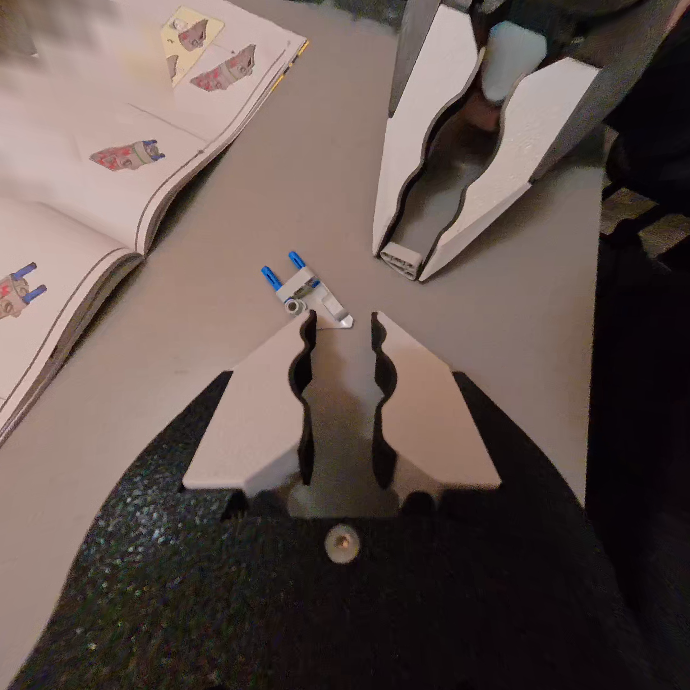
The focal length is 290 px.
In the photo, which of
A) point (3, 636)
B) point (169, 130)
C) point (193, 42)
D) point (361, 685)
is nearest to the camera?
point (361, 685)

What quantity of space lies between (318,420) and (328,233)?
110mm

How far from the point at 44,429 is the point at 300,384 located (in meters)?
0.134

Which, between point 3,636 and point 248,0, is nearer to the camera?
point 3,636

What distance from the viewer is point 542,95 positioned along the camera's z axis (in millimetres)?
118

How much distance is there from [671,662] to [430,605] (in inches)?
6.92

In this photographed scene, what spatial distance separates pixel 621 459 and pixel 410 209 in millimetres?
190

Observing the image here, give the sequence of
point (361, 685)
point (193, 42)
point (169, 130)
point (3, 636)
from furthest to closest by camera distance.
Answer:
point (193, 42) → point (169, 130) → point (3, 636) → point (361, 685)

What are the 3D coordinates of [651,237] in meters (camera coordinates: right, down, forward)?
(1.091, -0.385, 1.033)

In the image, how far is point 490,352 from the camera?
6.61 inches

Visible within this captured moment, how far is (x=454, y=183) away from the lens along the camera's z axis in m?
0.192

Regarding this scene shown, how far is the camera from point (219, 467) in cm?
6.6

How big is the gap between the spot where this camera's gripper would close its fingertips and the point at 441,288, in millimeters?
65

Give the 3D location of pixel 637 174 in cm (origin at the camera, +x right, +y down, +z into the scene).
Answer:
(21.8, -12.7, 21.6)

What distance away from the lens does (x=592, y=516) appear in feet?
0.535

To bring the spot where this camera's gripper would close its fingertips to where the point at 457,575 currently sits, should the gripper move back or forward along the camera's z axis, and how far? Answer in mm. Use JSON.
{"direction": "back", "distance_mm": 106}

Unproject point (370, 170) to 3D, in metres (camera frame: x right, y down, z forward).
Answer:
(0.017, -0.113, 0.188)

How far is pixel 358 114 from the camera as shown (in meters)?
0.197

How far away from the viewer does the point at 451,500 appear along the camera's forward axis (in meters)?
0.062

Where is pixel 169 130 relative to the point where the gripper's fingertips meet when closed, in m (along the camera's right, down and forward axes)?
(-0.105, -0.114, 0.021)

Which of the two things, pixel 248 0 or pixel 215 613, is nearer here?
pixel 215 613

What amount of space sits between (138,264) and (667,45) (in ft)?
1.004

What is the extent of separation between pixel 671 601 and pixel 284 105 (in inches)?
13.21

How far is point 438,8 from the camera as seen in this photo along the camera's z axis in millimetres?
118

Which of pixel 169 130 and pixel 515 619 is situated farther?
pixel 169 130

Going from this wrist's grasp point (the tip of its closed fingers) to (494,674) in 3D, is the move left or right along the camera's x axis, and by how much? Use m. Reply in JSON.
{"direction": "right", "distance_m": 0.019}

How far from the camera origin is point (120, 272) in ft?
0.498
